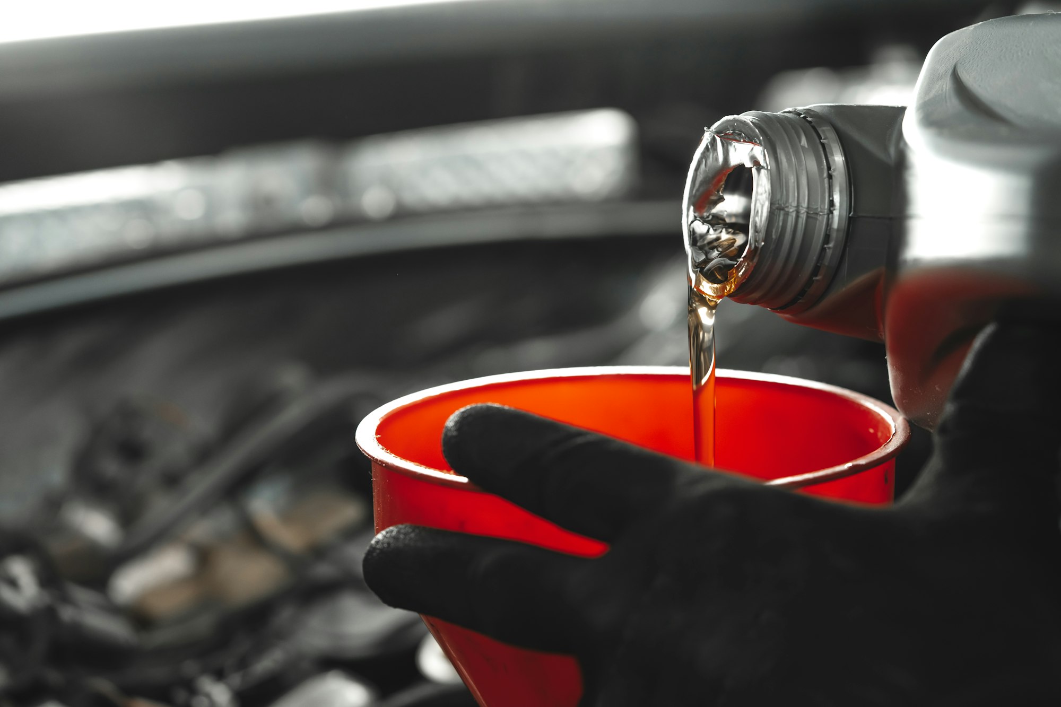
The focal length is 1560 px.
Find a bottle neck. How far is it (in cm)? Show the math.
Pixel: (767, 209)
Opposite edges: (752, 303), (780, 114)
Size in pixels = sqrt((780 - 752)^2 + (303 - 114)^2) = 191 px
Physical size: about 4.3 cm
Depth = focal length * physical size / size in pixels = 1560 * 4.3 / 191 = 35.1 cm
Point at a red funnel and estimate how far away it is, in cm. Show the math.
Pixel: (633, 414)
Opposite edges: (379, 529), (892, 410)
Size in pixels = sqrt((892 - 379)^2 + (529 - 410)^2) = 527 px
Physical size: about 11.5 cm
Depth = focal length * physical size / size in pixels = 1560 * 11.5 / 527 = 34.0 cm
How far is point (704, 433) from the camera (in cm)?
34.7
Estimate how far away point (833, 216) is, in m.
0.346
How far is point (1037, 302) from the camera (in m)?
0.314
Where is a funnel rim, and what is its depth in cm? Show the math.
Pixel: (464, 484)
Opposite edges: (358, 425), (906, 420)
Size in pixels = sqrt((906 - 358)^2 + (425 - 420)^2) = 548 px
Physical size: about 11.0 cm
Depth = focal length * physical size / size in pixels = 1560 * 11.0 / 548 = 31.3 cm
